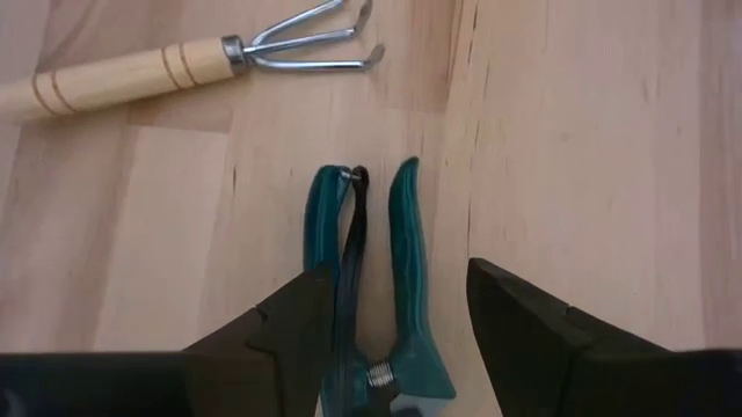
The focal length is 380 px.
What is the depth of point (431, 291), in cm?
15.3
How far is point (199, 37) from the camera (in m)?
0.17
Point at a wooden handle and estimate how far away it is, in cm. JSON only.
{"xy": [78, 88], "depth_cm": 14.8}
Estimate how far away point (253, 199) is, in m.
0.16
